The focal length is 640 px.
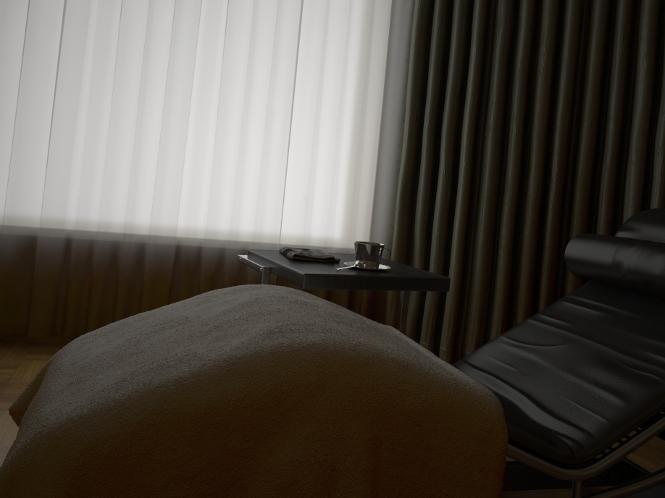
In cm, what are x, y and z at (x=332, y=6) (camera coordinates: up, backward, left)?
(112, -285, 0)

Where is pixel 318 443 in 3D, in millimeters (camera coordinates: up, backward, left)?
(-306, -1054, 22)

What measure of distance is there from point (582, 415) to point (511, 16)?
6.17 feet

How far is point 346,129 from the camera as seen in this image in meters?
2.95

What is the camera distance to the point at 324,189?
9.70 feet

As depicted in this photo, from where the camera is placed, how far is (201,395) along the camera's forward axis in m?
1.01

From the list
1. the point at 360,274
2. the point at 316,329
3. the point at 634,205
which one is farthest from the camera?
the point at 634,205

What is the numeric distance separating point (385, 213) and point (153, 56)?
126 centimetres

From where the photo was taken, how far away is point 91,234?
2.69 m

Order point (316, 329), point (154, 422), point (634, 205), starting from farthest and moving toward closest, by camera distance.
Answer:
point (634, 205), point (316, 329), point (154, 422)

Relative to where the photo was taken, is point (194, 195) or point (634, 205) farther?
point (194, 195)

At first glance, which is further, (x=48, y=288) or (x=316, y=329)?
(x=48, y=288)

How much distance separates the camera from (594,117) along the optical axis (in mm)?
2566

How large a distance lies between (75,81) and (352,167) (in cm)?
125

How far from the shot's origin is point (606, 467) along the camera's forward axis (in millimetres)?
1268

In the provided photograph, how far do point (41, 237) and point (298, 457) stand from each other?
6.42 feet

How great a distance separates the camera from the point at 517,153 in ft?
8.75

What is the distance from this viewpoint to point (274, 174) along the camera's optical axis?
113 inches

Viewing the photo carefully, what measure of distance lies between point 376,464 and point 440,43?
7.11ft

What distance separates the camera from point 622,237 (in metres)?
1.85

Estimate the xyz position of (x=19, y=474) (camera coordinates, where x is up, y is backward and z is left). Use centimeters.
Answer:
(-32, -96, 45)

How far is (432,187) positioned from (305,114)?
67 centimetres

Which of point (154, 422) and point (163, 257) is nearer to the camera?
point (154, 422)
